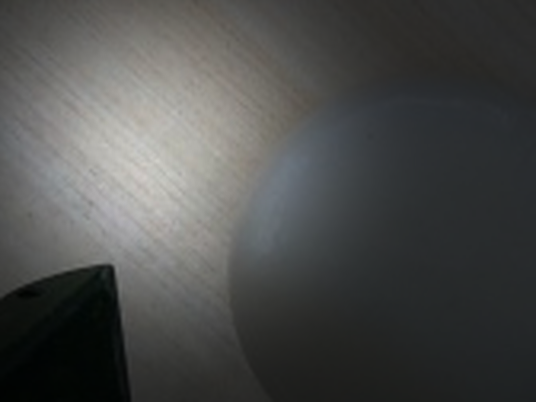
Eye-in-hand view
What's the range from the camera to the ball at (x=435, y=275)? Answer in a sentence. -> The ball at (x=435, y=275) has a depth from the camera of 106 millimeters.
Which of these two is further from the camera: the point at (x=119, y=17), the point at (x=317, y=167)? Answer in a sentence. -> Looking at the point at (x=119, y=17) and the point at (x=317, y=167), the one further back is the point at (x=119, y=17).
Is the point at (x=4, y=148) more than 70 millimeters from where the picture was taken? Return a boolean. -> true
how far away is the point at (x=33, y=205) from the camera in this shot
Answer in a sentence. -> Measured from the camera, the point at (x=33, y=205) is 153 millimeters away.
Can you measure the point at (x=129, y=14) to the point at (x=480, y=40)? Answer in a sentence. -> A string stretched from the point at (x=129, y=14) to the point at (x=480, y=40) would measure 70 millimeters.
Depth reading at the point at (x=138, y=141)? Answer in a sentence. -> The point at (x=138, y=141) has a depth from the camera of 148 millimeters.
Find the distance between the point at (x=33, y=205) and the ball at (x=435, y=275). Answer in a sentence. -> The Euclidean distance from the point at (x=33, y=205) to the ball at (x=435, y=275) measures 87 millimeters.
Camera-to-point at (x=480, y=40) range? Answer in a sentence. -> Judging by eye, the point at (x=480, y=40) is 134 millimeters from the camera.
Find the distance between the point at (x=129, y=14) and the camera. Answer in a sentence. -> The point at (x=129, y=14) appears at a camera distance of 147 millimeters.
